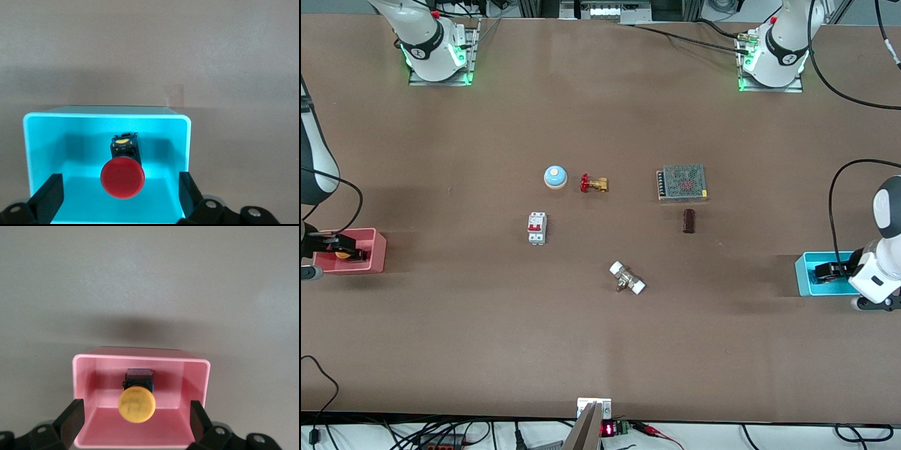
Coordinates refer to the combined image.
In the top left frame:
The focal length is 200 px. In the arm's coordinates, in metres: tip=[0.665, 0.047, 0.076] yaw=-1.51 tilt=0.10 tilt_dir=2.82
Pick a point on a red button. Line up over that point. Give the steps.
Red button: pixel (122, 176)
Going straight down, the gripper lands at: (122, 175)
Error right in the picture ≈ 0.000 m
Error up in the picture ≈ -0.001 m
Picture right, in the arm's axes = (cos(yaw), sin(yaw)) = (cos(-1.51), sin(-1.51)) = (0.061, -0.998)
Picture up, in the arm's axes = (-sin(yaw), cos(yaw)) = (0.998, 0.061)
Move = error right * picture right + error up * picture up = 0.000 * (0.061, -0.998) + (-0.001) * (0.998, 0.061) = (-0.001, 0.000) m
Goal = tip + move = (0.665, 0.047) + (-0.001, 0.000) = (0.664, 0.047) m
Length of the move = sqrt((-0.001)^2 + 0.000^2) = 0.001 m
Lined up to begin with (within 0.02 m)? 0.001 < 0.02, so yes
